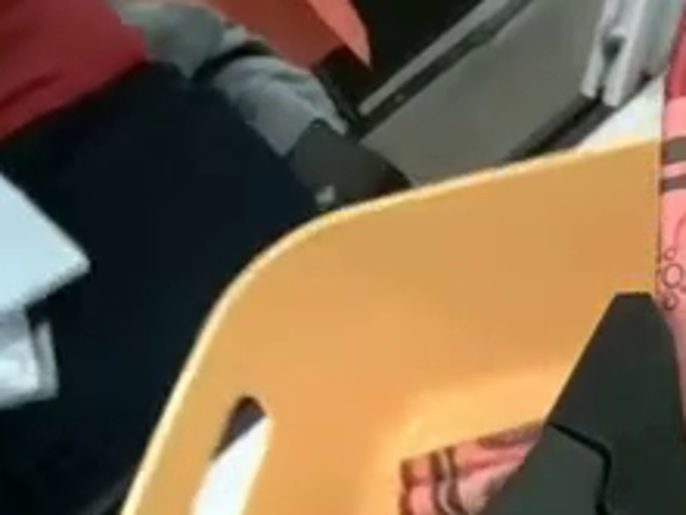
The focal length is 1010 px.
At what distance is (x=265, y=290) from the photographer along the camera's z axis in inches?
9.74

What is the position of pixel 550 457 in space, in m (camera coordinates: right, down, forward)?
(0.015, 0.014, 0.070)

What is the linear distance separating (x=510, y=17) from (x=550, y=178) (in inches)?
68.15

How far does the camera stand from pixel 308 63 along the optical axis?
1.752 metres

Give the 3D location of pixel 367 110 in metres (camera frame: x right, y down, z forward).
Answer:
(0.050, -0.264, 1.829)

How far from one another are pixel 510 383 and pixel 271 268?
0.066m

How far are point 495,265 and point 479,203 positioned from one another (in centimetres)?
1.6

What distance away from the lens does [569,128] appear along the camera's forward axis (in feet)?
1.053

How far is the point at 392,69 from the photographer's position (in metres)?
1.831

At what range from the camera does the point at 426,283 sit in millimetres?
253

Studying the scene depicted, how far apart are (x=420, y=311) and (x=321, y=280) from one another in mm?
26

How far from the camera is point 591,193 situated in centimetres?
22.6

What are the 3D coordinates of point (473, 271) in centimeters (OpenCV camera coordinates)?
(3.2, 0.3, 24.8)

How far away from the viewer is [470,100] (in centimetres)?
172.3

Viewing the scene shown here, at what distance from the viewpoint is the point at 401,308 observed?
256mm

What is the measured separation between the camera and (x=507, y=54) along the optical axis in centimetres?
178.8

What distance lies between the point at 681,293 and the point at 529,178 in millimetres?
139
